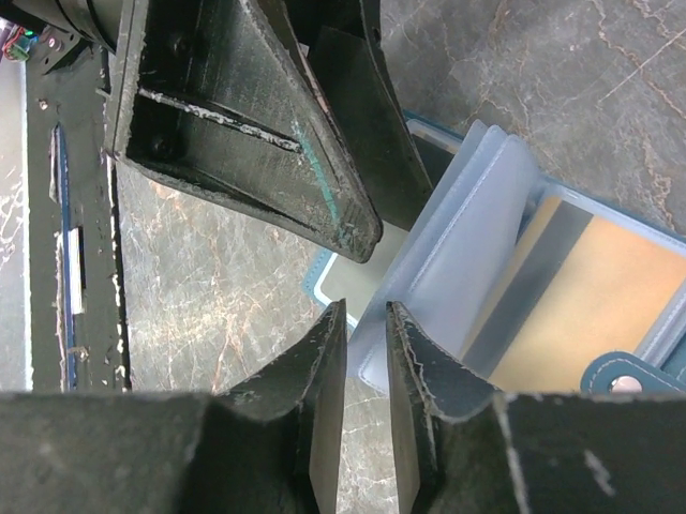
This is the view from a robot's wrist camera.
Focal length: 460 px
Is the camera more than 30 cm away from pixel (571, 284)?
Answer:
No.
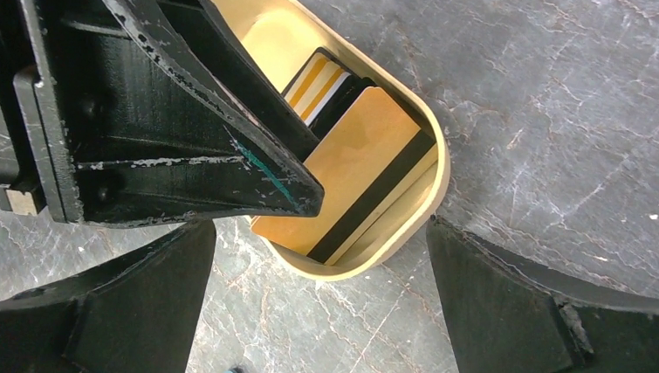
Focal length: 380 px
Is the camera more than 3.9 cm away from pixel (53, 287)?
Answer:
Yes.
